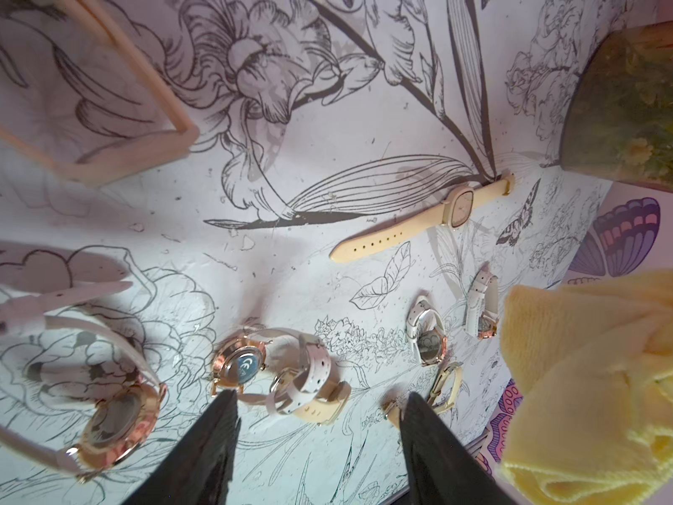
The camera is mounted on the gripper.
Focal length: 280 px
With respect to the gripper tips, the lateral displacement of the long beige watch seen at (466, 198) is 4.8 inches to the right.
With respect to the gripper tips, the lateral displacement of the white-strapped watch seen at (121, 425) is 3.2 inches to the left.
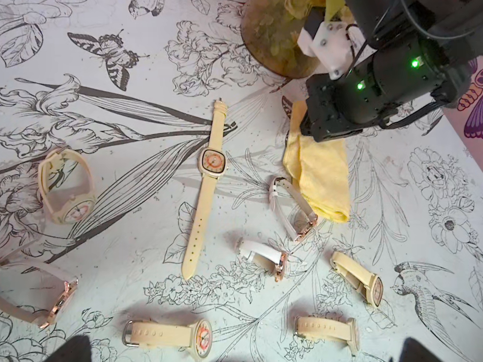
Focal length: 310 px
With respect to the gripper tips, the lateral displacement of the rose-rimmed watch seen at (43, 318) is 6.4 inches to the left.
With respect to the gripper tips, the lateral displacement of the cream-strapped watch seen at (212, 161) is 1.6 inches to the left.
